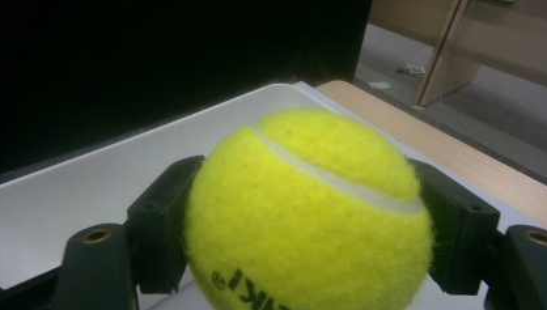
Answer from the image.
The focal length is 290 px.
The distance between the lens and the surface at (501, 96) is 1712 millimeters.
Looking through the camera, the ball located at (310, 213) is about 62 millimeters away.
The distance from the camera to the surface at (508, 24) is 1202 millimeters.
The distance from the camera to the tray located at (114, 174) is 235 millimeters.
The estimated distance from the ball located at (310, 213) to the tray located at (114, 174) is 222 millimeters.
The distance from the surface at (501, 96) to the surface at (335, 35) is 1181 millimeters.
